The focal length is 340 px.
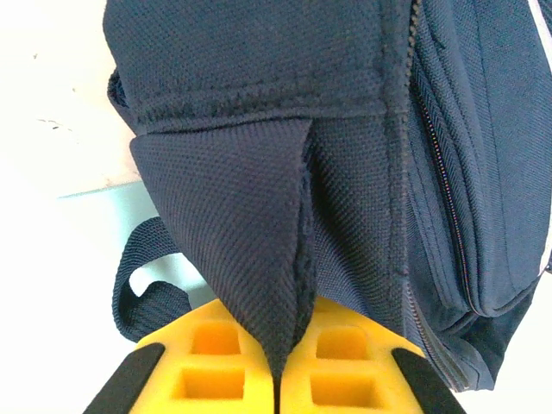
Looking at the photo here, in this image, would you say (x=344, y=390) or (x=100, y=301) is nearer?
(x=344, y=390)

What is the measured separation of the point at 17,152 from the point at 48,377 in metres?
0.095

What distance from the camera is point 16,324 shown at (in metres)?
0.131

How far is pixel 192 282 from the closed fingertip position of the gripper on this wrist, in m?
0.076

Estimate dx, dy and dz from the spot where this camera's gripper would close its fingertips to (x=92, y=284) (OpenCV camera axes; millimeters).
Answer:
(-78, 3, 46)

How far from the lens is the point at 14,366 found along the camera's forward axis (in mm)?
134

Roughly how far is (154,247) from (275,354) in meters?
0.083

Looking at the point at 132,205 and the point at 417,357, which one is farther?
the point at 132,205

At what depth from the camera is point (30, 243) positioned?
5.00 inches

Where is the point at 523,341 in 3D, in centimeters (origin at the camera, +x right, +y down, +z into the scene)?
(27.7, 15.0, 36.9)

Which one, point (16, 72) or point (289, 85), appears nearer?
point (289, 85)

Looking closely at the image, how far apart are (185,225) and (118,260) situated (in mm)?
87

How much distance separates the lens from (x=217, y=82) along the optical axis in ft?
0.227

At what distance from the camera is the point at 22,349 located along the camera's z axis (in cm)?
13.4

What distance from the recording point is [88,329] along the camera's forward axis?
0.145m

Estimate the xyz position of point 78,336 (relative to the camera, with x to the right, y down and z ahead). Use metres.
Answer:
(-0.085, 0.056, 0.143)

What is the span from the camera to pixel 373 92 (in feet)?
0.196

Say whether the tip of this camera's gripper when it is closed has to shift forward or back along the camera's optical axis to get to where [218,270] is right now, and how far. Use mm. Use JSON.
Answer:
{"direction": "back", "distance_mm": 26}

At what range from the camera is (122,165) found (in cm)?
13.6

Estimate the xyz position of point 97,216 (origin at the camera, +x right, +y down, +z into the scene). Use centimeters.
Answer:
(-7.1, 0.4, 13.5)

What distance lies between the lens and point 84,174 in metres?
0.130

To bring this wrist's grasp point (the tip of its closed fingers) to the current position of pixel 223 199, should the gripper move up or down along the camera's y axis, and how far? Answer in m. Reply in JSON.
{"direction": "up", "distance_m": 0.031}

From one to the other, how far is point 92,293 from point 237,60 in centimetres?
12.2
